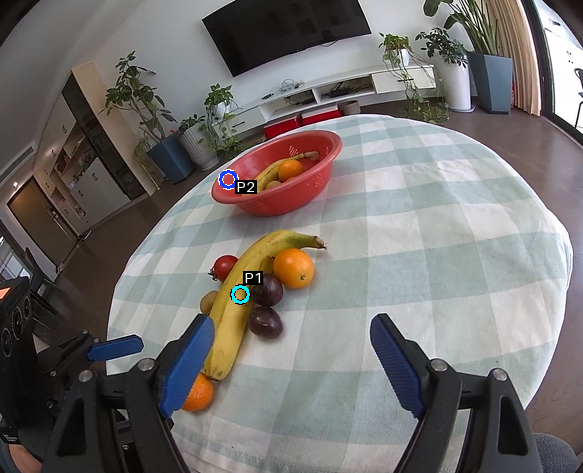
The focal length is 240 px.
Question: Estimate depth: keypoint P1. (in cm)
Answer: 20.1

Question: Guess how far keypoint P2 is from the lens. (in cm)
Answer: 36.1

